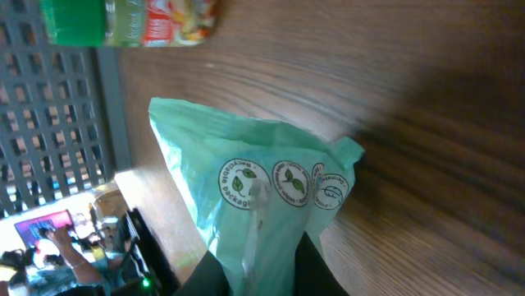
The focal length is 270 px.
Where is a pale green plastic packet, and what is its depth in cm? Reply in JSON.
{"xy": [263, 178], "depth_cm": 7.5}
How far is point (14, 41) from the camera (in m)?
0.33
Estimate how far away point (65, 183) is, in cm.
43.6
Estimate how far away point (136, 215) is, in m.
0.56
